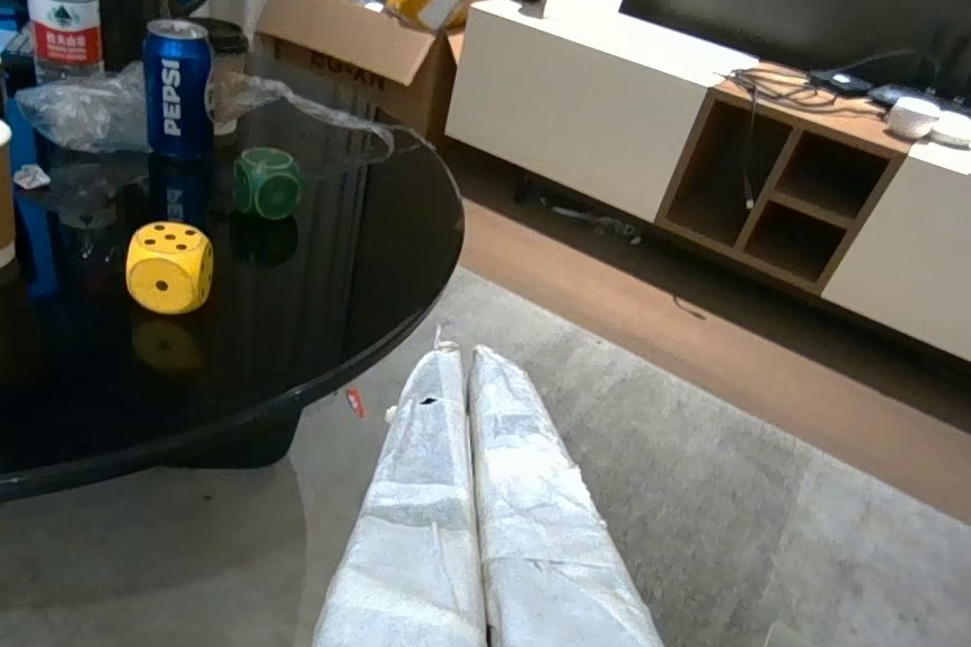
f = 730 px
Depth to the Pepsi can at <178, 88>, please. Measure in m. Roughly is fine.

Approx. 0.68 meters.

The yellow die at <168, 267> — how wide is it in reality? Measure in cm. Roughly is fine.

Approx. 6 centimeters.

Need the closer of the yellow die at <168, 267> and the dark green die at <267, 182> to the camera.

The yellow die.

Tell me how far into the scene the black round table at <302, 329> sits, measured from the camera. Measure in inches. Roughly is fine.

Approx. 21 inches.

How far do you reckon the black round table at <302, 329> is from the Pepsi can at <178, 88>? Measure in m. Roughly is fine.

Approx. 0.31 meters.

